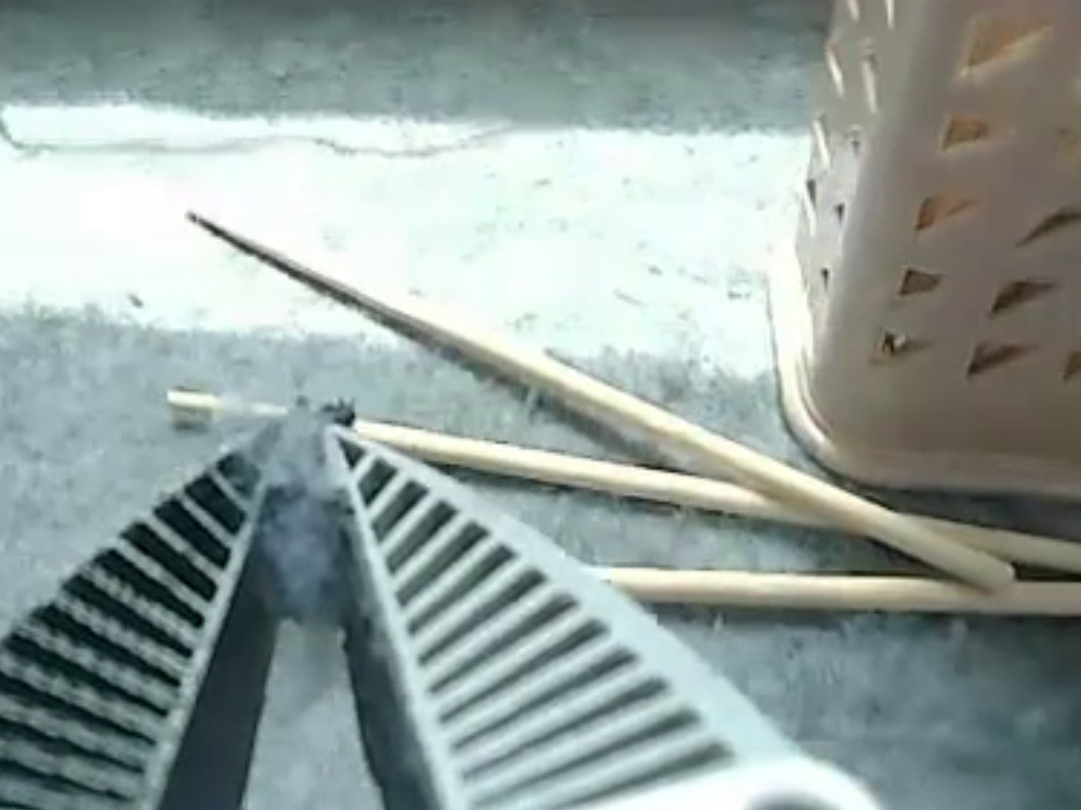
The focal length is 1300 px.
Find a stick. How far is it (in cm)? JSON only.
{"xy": [595, 399], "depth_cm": 25.7}
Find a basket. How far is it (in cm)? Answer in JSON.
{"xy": [1036, 292], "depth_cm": 21.4}
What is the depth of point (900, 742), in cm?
20.8
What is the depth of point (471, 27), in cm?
37.7
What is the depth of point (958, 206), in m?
0.207
